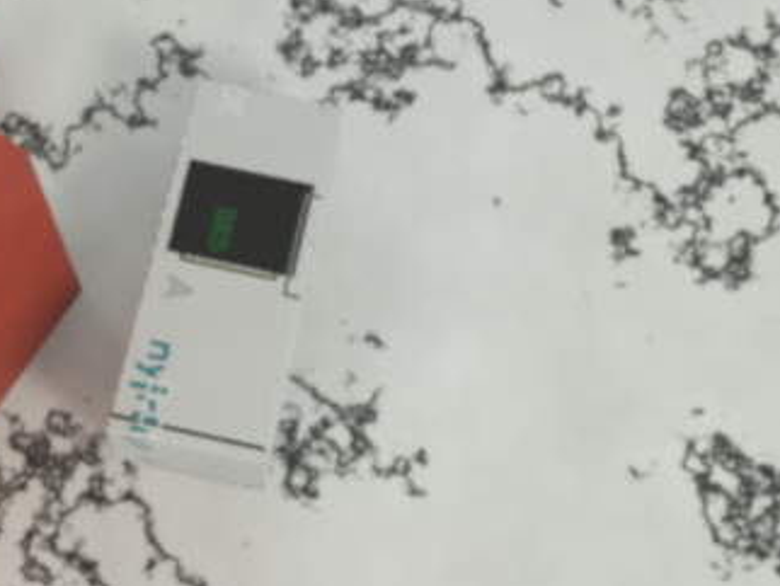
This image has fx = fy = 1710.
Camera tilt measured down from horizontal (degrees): 74°
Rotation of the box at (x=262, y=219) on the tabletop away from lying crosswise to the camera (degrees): 78°
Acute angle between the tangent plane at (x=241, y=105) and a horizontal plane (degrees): 0°
